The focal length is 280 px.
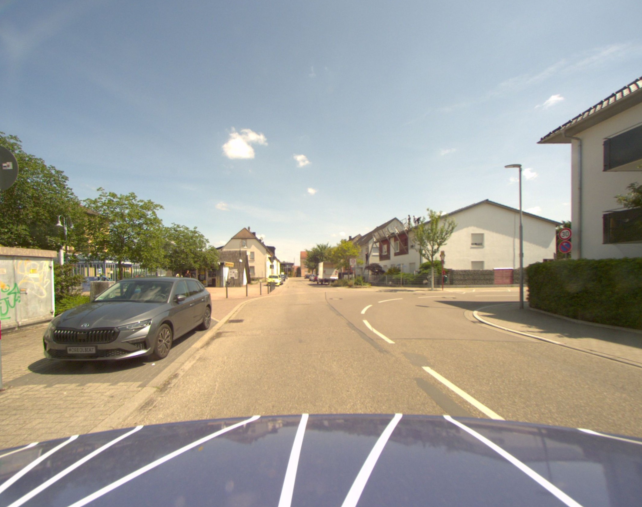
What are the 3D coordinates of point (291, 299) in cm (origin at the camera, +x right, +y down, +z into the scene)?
(-182, 279, 1609)

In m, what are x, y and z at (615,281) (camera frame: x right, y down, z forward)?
(7.80, 0.80, 7.79)

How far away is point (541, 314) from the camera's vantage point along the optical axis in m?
11.0

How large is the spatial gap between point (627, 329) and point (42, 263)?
623 inches

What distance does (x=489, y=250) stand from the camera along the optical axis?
29686mm

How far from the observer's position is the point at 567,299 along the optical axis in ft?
30.5

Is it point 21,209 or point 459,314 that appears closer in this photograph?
point 459,314

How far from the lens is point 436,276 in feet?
88.4

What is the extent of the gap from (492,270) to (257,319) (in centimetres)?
2490

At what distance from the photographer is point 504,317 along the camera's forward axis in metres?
10.7

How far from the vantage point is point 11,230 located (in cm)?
1352

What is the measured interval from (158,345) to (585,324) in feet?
37.6

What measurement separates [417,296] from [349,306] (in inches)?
284

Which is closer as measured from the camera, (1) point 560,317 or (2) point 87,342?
(2) point 87,342

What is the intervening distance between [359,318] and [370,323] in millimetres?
962

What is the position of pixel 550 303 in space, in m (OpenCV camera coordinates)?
(8.19, 1.85, 10.28)

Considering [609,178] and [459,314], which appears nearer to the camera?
[459,314]

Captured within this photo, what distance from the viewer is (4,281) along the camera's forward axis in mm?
6302

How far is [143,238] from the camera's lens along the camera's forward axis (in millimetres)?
15147

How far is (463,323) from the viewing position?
978cm

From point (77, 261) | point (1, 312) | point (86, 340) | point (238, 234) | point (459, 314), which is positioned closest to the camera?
point (86, 340)

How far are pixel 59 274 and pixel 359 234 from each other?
244 ft

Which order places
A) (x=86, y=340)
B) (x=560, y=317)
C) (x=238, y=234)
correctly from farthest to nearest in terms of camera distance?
(x=238, y=234) > (x=560, y=317) > (x=86, y=340)
